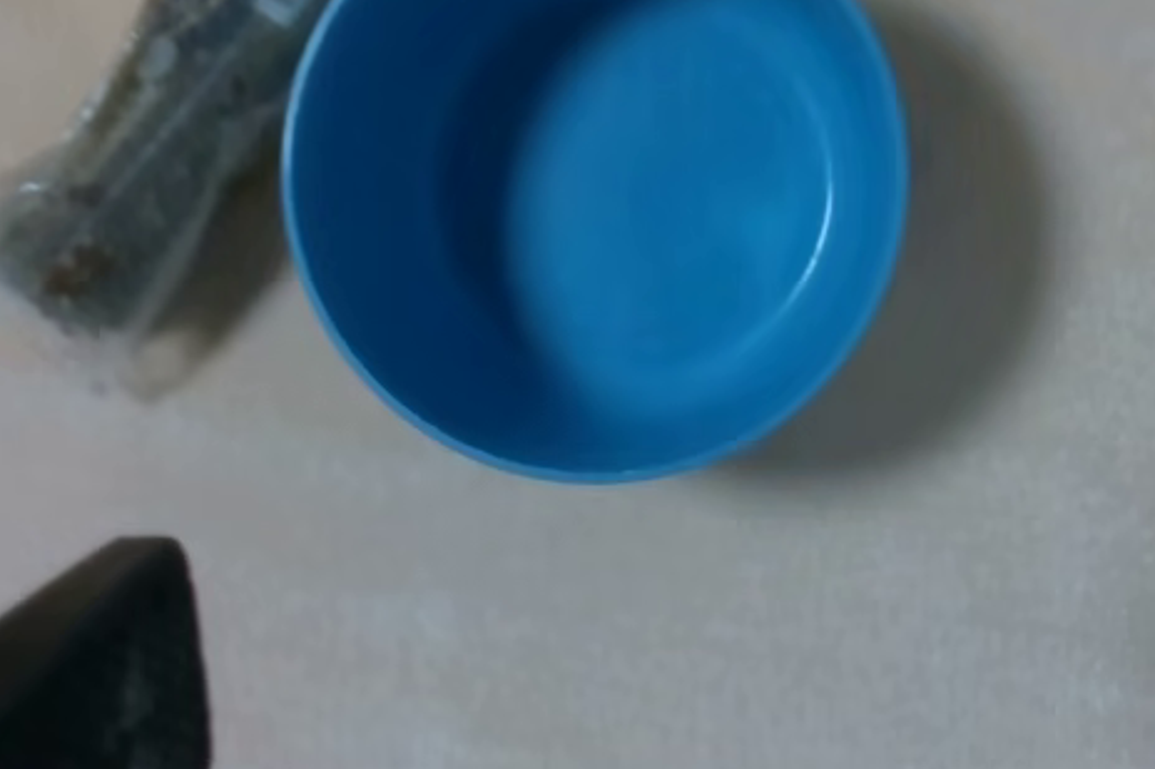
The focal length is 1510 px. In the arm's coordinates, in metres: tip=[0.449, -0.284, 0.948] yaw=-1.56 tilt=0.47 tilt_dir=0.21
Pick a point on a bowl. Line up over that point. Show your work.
Bowl: pixel (593, 170)
Where the gripper would land: (816, 442)
Error right in the picture: about -0.048 m
Error up in the picture: about 0.059 m
Picture right, in the arm's axes = (cos(yaw), sin(yaw)) = (cos(-1.56), sin(-1.56)) = (0.011, -1.000)
Picture up, in the arm's axes = (-sin(yaw), cos(yaw)) = (1.000, 0.011)
Move = error right * picture right + error up * picture up = -0.048 * (0.011, -1.000) + 0.059 * (1.000, 0.011) = (0.058, 0.049) m
Target = tip + move = (0.449, -0.284) + (0.058, 0.049) = (0.507, -0.235) m
Length of the move = sqrt(0.058^2 + 0.049^2) = 0.076 m
Lined up before the move (within 0.02 m)? 0.076 >= 0.02, so no
